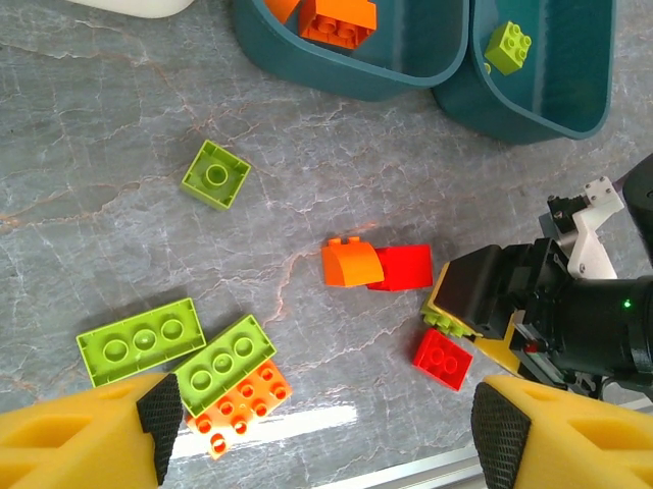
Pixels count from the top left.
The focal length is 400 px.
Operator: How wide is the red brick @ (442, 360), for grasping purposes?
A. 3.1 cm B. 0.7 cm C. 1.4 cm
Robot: A. 3.1 cm
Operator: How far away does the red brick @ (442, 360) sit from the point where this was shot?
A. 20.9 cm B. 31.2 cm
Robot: B. 31.2 cm
